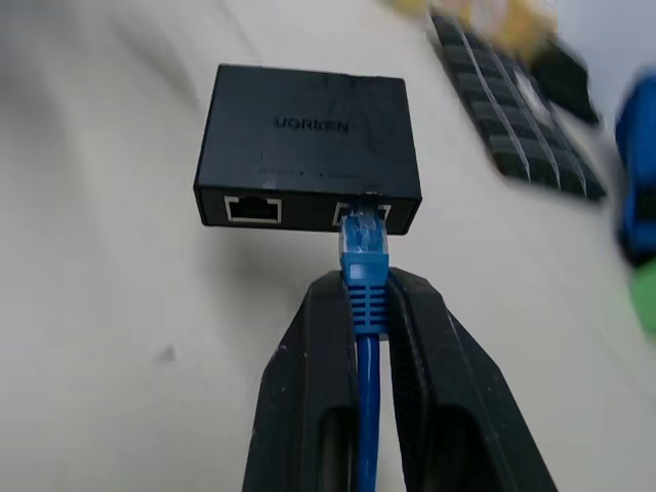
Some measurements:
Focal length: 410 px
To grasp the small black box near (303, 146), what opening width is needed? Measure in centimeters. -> 5.8
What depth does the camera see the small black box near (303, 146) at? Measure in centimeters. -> 10.9
